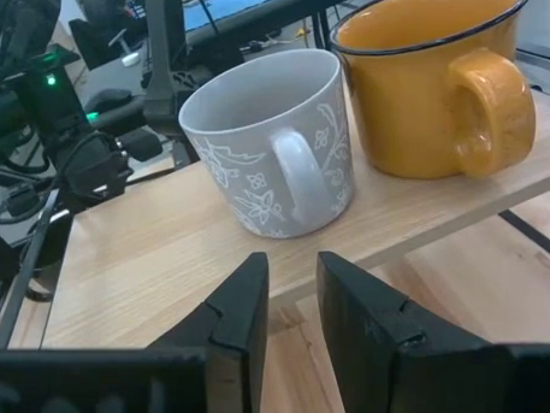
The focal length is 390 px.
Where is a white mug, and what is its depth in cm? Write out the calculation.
Position in the image: (261, 172)
Endpoints: (214, 178), (345, 113)
Apparent size = sqrt((345 - 214)^2 + (178 - 113)^2) = 146 px
Real size: about 8.4 cm
Depth = focal length * real size / apparent size = 390 * 8.4 / 146 = 22.4 cm
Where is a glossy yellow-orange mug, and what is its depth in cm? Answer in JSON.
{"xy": [425, 43], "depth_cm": 19.4}
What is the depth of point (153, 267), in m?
0.282
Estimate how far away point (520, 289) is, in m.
0.327
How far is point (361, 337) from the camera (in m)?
0.078
